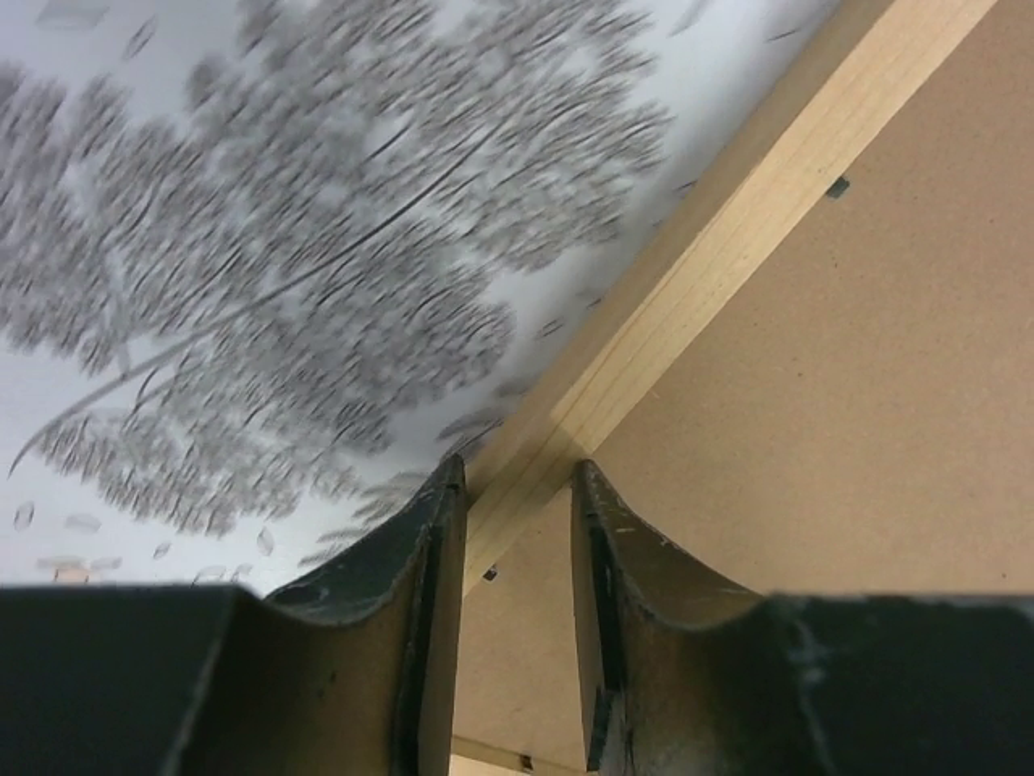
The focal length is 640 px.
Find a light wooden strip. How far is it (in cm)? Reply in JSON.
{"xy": [878, 49], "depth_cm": 11.2}
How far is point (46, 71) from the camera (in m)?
0.10
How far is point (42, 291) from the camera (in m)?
0.12
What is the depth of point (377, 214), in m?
0.12
